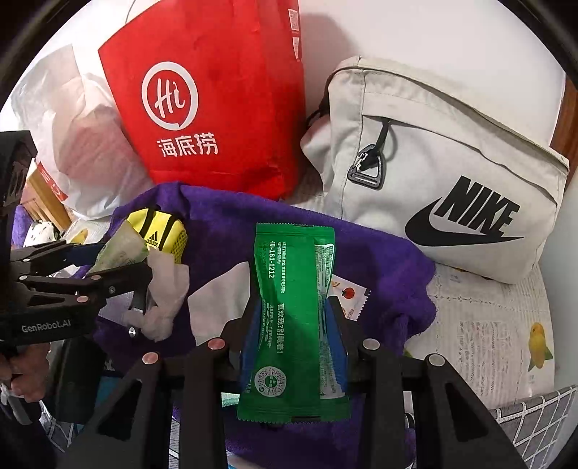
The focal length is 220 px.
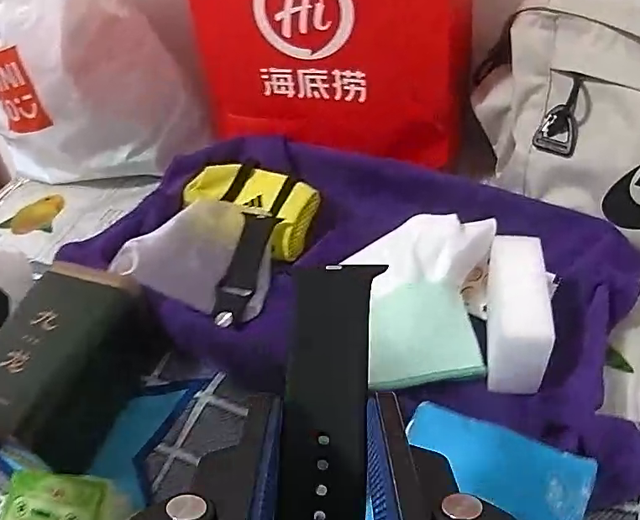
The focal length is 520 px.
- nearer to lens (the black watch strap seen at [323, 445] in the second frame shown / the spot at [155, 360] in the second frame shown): black watch strap seen at [323, 445] in the second frame shown
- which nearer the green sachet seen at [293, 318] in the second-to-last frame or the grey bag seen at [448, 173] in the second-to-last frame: green sachet
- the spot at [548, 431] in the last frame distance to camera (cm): 23
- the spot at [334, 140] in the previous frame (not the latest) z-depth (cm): 20
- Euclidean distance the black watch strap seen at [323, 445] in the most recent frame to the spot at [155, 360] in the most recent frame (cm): 23
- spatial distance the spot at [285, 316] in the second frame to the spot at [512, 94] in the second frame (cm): 25
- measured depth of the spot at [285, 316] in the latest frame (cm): 34
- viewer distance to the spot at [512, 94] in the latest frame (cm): 38
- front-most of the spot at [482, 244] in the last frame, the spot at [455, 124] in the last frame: spot at [482, 244] in the last frame
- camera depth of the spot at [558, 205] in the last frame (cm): 36
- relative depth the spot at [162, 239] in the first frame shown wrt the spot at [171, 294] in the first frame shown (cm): 3
